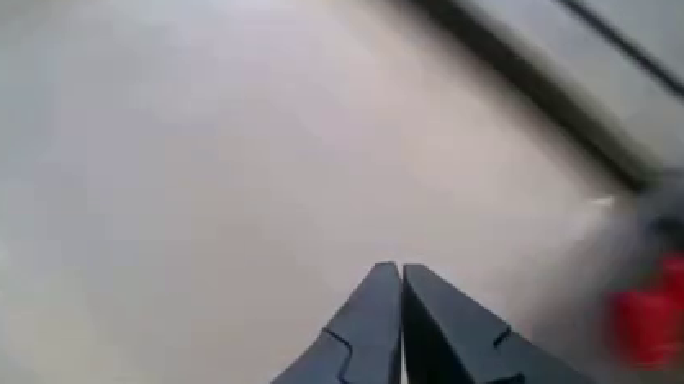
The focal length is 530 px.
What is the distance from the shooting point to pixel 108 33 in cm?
30.1

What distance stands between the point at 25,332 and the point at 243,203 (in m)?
0.108

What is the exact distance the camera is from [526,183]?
0.300 m

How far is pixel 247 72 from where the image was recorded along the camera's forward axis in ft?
0.998

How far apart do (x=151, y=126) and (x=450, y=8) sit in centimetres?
19.5

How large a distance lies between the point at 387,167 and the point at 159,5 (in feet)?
0.543

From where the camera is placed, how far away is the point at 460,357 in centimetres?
6.7

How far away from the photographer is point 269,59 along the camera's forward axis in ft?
1.020

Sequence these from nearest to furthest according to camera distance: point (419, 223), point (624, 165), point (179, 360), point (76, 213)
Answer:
point (179, 360), point (76, 213), point (419, 223), point (624, 165)

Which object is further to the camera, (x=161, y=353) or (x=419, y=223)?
(x=419, y=223)

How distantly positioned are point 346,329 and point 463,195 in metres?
0.226

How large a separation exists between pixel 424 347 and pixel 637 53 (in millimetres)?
1849

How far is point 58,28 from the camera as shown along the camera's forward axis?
0.297 m

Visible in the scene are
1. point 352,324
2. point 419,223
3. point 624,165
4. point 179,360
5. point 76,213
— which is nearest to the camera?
point 352,324

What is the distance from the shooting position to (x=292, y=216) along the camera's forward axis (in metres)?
0.268

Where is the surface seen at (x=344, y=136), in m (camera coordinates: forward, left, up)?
(0.295, -0.002, 0.031)

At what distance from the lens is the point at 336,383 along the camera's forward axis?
60mm

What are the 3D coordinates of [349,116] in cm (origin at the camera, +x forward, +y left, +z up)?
(30.1, -0.5, 4.3)

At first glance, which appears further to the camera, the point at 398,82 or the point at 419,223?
the point at 398,82

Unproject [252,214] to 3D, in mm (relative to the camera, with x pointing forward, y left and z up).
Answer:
(265, 44, -11)

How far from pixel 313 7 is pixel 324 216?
144mm

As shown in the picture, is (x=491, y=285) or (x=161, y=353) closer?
(x=161, y=353)

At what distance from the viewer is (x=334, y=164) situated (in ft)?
0.938
